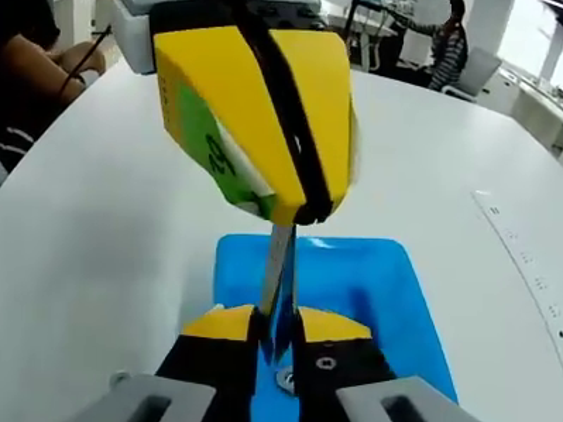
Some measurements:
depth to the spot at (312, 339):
3.5 inches
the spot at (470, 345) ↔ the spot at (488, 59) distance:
83.9 inches
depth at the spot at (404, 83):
26.6 inches
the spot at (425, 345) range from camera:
5.8 inches
